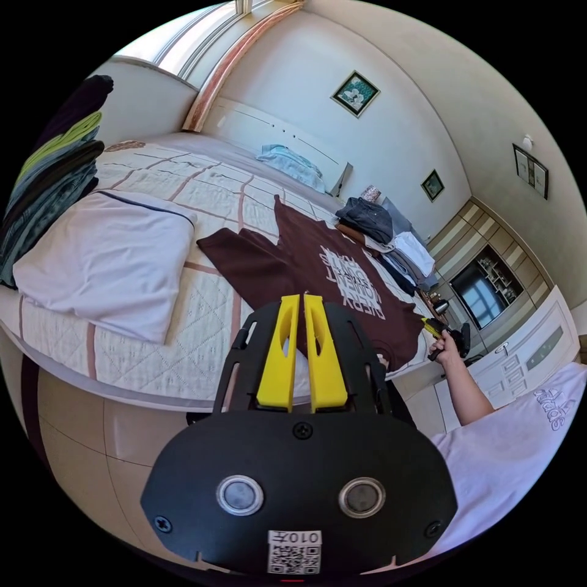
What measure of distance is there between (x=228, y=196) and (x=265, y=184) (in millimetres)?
379

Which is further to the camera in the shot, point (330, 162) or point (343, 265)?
point (330, 162)

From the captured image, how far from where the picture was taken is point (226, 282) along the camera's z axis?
0.24m

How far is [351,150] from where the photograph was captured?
1.66 metres

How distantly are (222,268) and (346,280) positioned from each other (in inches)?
12.58

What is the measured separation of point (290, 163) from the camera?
4.613 feet

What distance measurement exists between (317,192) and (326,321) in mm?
1702

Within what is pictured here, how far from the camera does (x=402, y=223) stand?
2.42 m

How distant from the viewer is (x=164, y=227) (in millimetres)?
191

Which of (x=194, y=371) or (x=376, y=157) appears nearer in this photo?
(x=194, y=371)

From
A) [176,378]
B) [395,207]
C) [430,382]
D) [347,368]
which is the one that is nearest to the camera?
[347,368]

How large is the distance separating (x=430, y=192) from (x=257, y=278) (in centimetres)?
373.6

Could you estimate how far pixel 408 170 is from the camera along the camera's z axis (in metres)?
1.89

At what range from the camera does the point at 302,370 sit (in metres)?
0.25

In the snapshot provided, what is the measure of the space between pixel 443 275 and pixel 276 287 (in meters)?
4.26

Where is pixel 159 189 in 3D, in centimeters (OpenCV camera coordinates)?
(-34.0, -27.7, 29.5)

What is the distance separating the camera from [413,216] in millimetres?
2613

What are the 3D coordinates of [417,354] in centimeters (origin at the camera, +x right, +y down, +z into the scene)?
(44.2, 19.8, 50.7)

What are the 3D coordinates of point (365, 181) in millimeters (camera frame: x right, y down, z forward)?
(1035, -1720, 2044)

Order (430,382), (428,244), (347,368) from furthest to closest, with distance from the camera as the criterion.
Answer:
(428,244)
(430,382)
(347,368)

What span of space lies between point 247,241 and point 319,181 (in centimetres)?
182.5

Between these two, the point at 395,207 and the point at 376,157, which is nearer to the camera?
the point at 376,157

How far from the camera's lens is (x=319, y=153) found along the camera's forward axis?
1661mm
